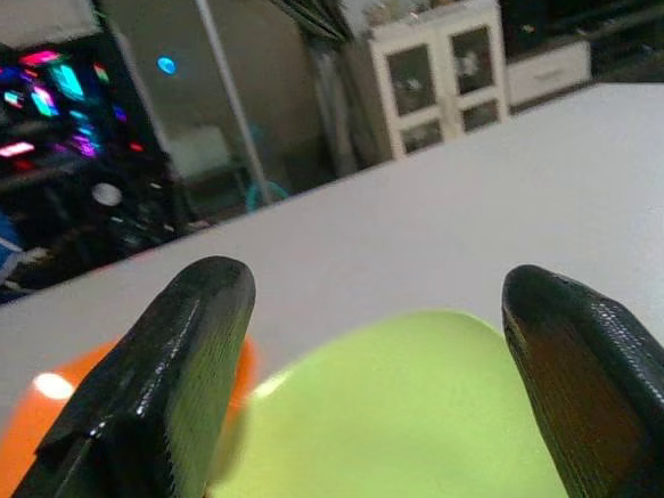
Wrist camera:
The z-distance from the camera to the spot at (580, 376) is 0.072 m.
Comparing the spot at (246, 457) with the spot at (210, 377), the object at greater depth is the spot at (246, 457).
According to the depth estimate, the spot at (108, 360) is 0.067 m from the camera.
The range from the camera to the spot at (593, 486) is 0.068 m.
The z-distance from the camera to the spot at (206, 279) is 0.085 m.
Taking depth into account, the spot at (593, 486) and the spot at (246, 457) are 0.275 m apart.
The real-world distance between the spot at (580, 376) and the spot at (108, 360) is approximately 0.070 m.
